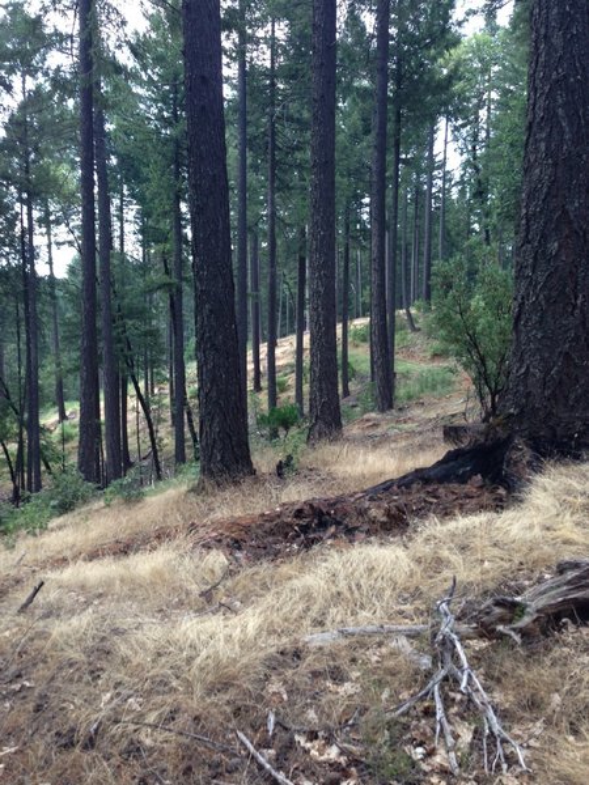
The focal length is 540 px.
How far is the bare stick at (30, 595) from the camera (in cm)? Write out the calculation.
Edge pixels: (43, 580), (19, 613)
True size ≈ 29.1 cm
Size in the image = √((43 − 19)² + (613 − 580)²) = 41 px
Distance = focal length × true size ÷ size in the image = 540 × 29.1 ÷ 41 = 383.3 cm
